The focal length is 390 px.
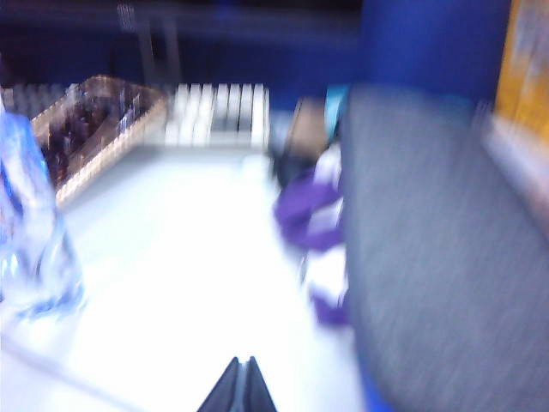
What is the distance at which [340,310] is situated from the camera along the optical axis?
292 mm

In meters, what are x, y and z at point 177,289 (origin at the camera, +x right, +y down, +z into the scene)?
(-0.088, 0.073, 0.337)

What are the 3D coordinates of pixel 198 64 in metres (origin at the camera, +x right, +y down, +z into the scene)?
(-0.138, -0.239, 0.668)

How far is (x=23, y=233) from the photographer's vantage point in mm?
266

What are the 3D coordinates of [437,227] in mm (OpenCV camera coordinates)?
(122, 18, 300)

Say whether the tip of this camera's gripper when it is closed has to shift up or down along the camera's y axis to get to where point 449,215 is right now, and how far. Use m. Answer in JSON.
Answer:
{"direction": "up", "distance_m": 0.028}

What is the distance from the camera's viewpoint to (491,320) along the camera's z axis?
231mm

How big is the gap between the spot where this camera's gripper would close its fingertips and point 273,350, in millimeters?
202

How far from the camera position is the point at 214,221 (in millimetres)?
420

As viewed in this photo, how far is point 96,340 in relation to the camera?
0.967 feet

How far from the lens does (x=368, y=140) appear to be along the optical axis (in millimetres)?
397

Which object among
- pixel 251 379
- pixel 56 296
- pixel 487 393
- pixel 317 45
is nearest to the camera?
pixel 251 379

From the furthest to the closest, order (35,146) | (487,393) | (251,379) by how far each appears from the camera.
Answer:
(35,146)
(487,393)
(251,379)

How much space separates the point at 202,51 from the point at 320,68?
0.658 ft

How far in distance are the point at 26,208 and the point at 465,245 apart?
0.31m

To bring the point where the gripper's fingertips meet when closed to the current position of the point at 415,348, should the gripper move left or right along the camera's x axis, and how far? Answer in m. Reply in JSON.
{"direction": "right", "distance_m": 0.084}

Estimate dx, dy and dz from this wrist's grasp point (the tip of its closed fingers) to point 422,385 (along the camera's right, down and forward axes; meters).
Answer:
(0.080, 0.053, 0.100)

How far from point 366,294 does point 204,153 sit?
1.215 ft

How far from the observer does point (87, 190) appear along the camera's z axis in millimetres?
470

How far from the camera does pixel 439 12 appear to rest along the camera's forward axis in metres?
0.60

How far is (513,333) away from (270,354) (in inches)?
6.14

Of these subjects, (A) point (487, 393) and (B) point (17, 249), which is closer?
(A) point (487, 393)

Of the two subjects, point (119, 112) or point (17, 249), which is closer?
point (17, 249)

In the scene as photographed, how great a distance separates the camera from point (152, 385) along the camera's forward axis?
0.865ft

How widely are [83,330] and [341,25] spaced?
0.45m

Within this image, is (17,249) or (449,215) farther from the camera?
(449,215)

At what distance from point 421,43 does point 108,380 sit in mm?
624
